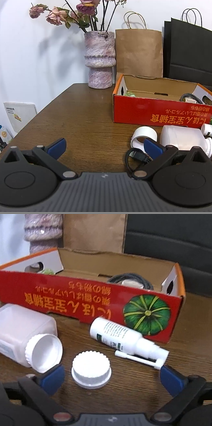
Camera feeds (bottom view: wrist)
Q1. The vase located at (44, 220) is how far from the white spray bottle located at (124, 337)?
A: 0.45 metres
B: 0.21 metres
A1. A

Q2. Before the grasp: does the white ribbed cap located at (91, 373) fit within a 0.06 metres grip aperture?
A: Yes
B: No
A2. A

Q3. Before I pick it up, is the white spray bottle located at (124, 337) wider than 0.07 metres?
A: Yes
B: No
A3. B

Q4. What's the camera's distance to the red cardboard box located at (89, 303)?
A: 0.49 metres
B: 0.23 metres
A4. B

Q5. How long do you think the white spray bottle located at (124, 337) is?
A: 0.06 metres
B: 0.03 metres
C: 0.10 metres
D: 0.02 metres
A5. C

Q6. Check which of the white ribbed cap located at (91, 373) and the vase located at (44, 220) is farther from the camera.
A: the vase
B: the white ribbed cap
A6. A

